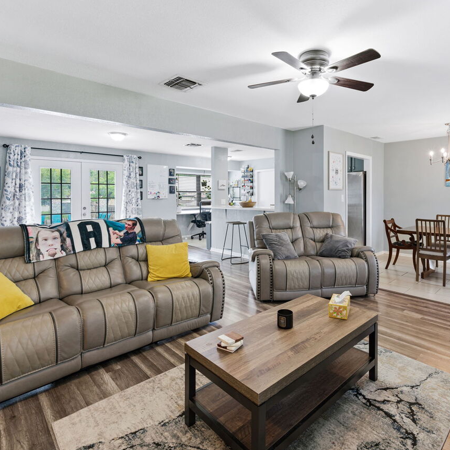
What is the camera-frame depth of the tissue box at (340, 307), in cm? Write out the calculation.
Edges: (343, 291), (343, 319)
Physical size parallel to the image plane ≈ 19.8 cm
Size in the image = 319 − 291 = 28 px
Focal length ≈ 310 px
Distance = focal length × physical size ÷ size in the image = 310 × 19.8 ÷ 28 = 219.2 cm
